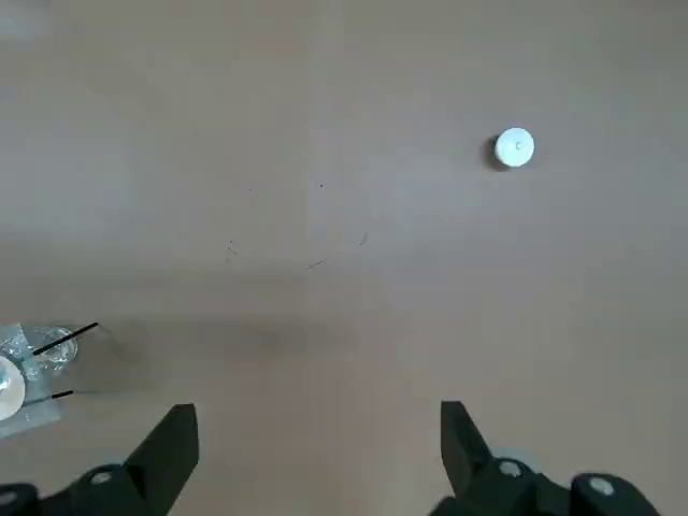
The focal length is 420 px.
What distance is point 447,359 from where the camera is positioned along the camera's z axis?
24.40 inches

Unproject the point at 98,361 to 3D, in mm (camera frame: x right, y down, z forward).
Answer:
(-376, 155, 629)

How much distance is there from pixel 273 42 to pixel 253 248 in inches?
11.62

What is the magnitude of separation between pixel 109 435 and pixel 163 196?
38.1 cm

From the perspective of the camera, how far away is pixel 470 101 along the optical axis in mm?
589

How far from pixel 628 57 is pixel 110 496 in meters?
0.745

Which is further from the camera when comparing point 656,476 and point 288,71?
point 656,476

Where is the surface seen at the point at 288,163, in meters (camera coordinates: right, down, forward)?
(-0.082, -0.138, 0.600)

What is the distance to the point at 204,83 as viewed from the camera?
1.943 ft

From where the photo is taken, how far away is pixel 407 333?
24.31 inches

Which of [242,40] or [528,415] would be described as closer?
[242,40]

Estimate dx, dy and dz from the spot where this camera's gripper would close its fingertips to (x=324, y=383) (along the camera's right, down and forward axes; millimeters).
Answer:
(-23, 131, 470)

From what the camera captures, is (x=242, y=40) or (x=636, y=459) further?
(x=636, y=459)

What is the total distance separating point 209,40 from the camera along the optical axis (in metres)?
0.587

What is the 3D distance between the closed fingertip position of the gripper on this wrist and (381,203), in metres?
0.471

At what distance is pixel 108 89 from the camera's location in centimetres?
59.4

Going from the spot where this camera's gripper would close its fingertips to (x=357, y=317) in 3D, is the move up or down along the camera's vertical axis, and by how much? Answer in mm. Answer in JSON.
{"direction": "down", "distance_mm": 31}

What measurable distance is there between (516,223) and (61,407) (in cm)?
74.2

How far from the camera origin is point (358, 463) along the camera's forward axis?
63.5cm

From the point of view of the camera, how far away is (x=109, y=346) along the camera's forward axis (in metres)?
0.627

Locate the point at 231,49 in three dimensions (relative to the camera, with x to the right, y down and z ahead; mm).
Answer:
(-162, -299, 588)

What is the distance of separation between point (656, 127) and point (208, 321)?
70.7 cm

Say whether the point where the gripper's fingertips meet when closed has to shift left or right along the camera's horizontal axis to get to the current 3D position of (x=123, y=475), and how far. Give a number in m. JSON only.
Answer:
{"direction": "left", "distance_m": 0.044}

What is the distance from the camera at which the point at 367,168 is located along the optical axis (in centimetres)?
59.9

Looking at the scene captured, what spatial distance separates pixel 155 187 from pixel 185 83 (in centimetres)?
15.6
